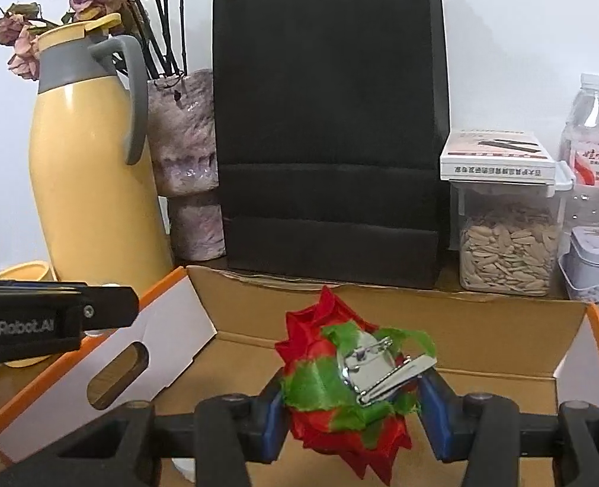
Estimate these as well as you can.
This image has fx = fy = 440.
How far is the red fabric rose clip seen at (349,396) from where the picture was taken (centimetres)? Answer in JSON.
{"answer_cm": 11.1}
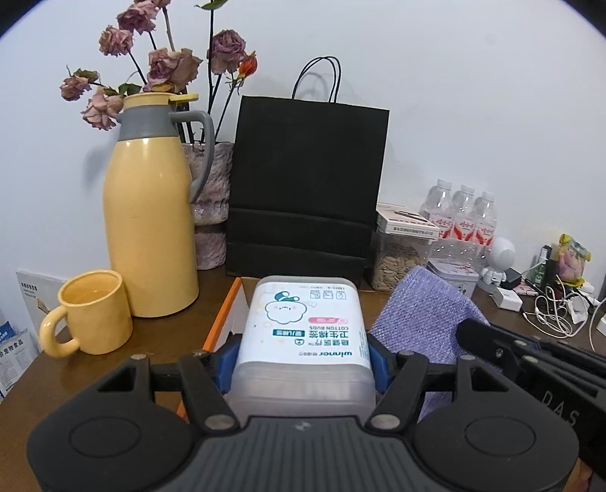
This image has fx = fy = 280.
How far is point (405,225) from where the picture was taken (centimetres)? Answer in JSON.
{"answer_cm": 41.9}
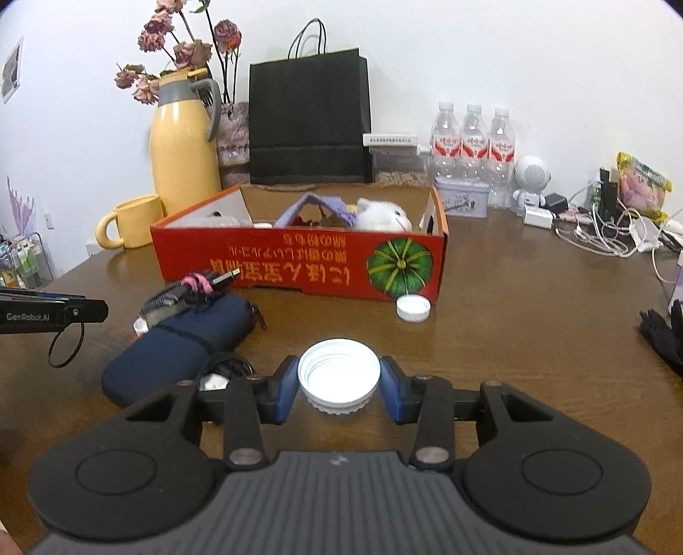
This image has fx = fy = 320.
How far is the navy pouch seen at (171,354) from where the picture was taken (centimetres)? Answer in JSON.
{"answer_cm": 19.7}
